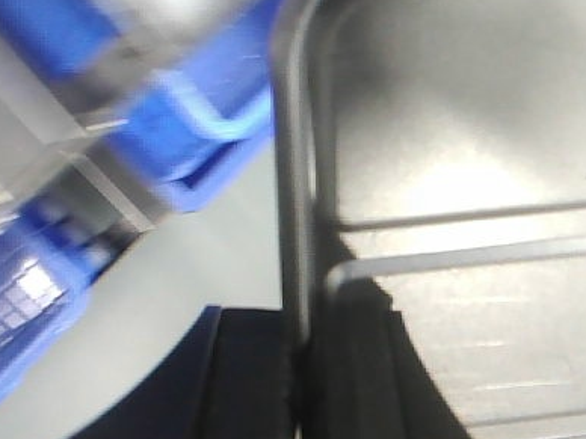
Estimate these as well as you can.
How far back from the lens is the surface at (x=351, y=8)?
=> 4.5 inches.
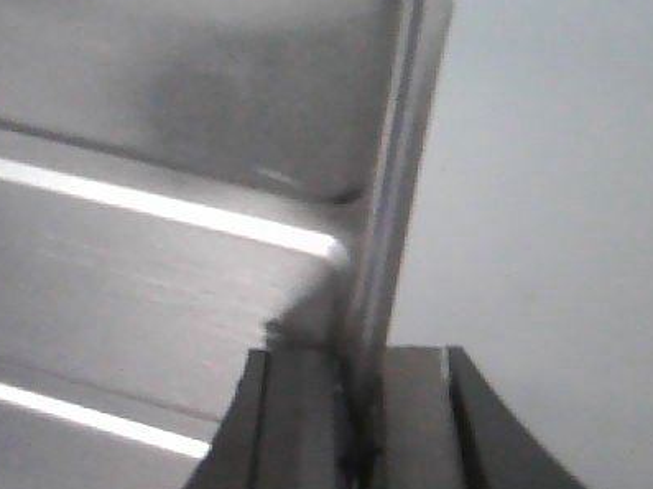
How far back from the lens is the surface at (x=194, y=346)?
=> 5.1 inches.
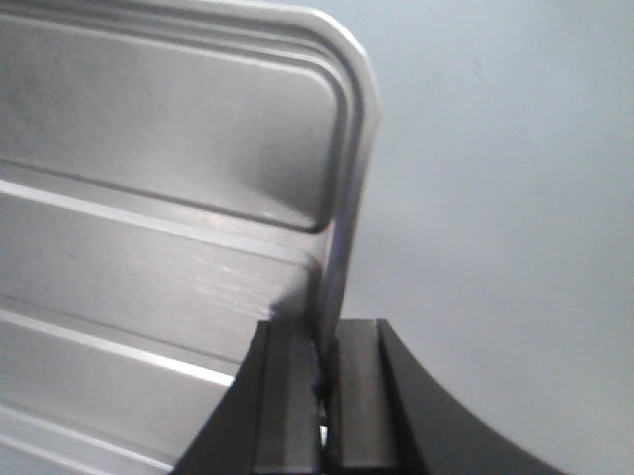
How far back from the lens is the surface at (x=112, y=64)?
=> 4.3 inches.
